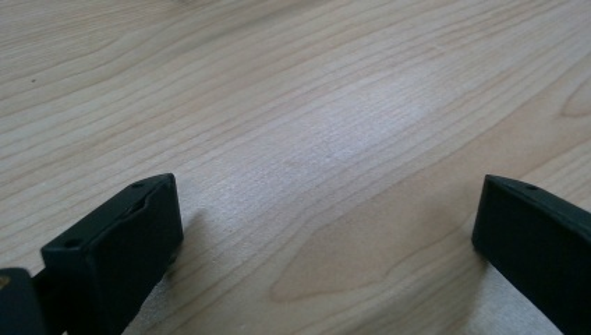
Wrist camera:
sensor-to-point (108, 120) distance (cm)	12
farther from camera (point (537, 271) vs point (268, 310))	point (268, 310)
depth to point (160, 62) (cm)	13
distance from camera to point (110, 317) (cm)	6
